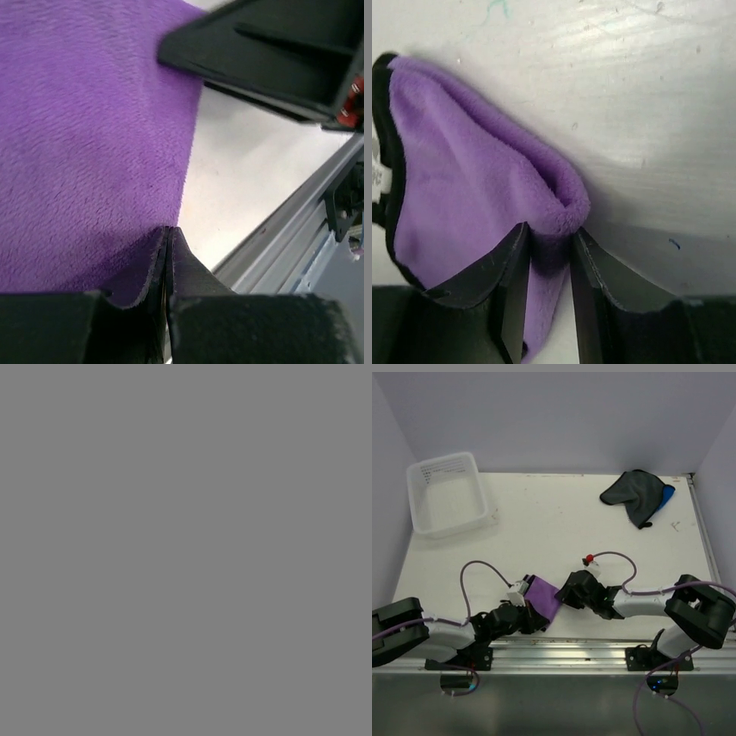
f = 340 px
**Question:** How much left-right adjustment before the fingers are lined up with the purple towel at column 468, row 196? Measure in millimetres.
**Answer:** Left by 44 mm

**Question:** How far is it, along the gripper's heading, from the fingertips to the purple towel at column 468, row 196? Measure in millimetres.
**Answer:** 34 mm

